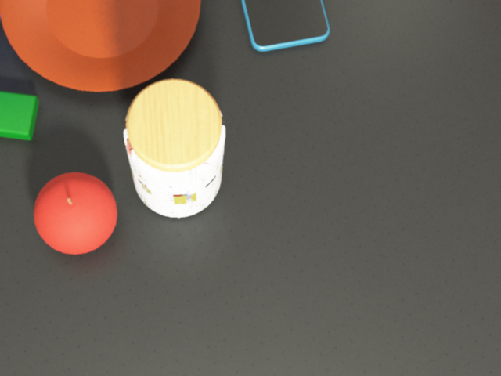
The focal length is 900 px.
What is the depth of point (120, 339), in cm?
76.2
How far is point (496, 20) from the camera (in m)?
0.868
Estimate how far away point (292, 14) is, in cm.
84.8
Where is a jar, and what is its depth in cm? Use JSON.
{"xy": [175, 146], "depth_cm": 66.6}
